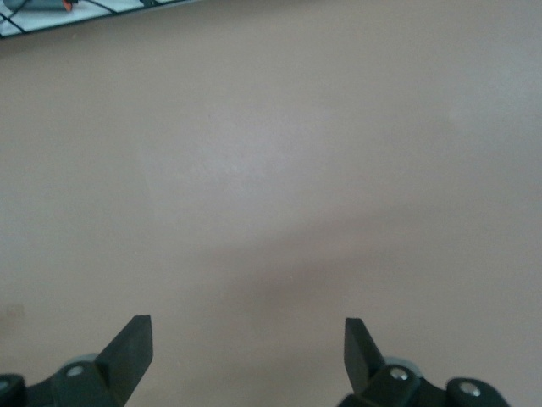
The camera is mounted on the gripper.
the spot at (423, 356) depth value (inches) = 23.3
depth of the spot at (465, 182) (inches) = 22.7
the spot at (89, 190) depth from viewpoint (inches) = 22.3
the spot at (285, 140) distance from lens (inches) = 22.3
